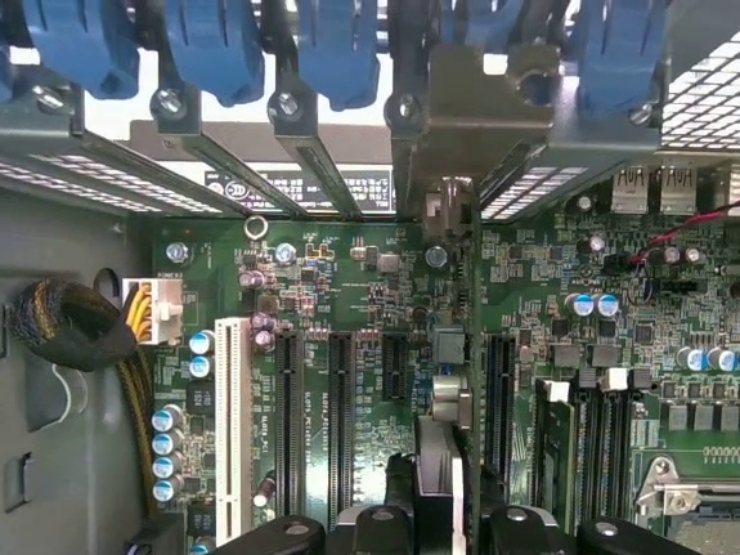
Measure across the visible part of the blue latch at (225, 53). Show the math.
Physical size ≈ 1.3 cm
Opposite edges: (173, 53), (261, 53)
Apparent size = 261 − 173 = 88 px
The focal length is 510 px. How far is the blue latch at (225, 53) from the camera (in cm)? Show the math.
Distance = focal length × physical size ÷ apparent size = 510 × 1.3 ÷ 88 = 7.5 cm
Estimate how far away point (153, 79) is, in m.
0.09
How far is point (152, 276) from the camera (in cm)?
20.1
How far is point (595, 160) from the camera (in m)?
0.10
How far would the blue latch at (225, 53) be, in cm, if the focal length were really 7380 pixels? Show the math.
Distance = focal length × physical size ÷ apparent size = 7380 × 1.3 ÷ 88 = 109.0 cm
